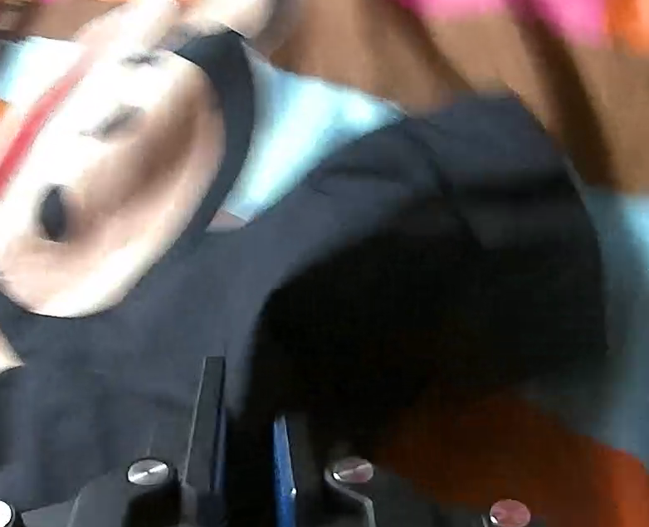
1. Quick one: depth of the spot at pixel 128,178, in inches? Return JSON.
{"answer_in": 10.3}
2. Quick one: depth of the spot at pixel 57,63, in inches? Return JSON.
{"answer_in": 15.4}
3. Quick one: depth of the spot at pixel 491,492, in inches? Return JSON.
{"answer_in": 5.4}
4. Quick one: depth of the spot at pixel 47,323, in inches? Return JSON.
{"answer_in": 9.3}
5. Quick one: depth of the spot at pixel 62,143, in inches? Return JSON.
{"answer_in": 11.7}
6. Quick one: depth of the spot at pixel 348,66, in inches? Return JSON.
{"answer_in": 9.2}
